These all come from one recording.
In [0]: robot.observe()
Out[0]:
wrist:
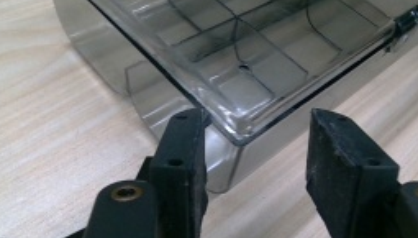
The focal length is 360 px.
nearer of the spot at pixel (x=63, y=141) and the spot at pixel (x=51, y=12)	The spot at pixel (x=63, y=141).
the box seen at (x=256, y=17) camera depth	0.186 meters.
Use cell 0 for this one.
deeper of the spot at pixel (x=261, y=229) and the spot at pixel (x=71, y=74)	The spot at pixel (x=71, y=74).
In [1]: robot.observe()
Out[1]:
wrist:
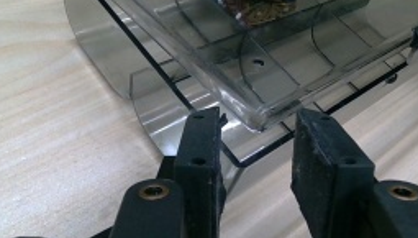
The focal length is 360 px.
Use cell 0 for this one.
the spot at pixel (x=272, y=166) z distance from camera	0.153 meters.
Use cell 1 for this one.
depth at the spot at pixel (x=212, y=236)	0.081 meters.
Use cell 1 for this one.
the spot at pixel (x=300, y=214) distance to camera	0.150 meters.
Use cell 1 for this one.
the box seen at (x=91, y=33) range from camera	0.161 meters.
